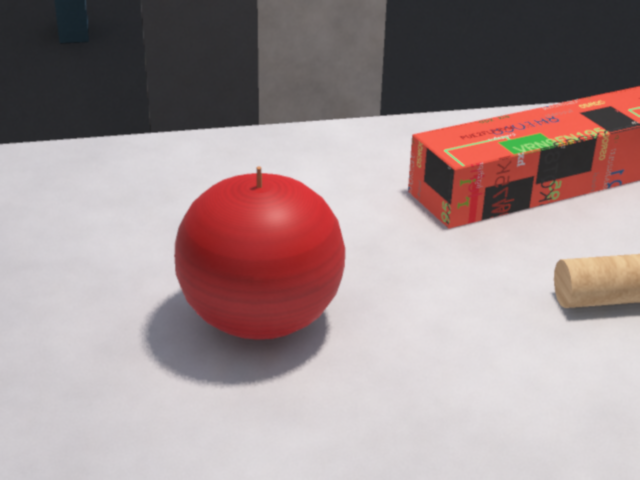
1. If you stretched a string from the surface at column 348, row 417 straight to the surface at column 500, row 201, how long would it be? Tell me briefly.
Around 19.7 centimetres.
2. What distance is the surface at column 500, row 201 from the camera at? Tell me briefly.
About 60.4 centimetres.
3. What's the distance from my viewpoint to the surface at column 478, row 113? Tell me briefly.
72.8 centimetres, roughly.
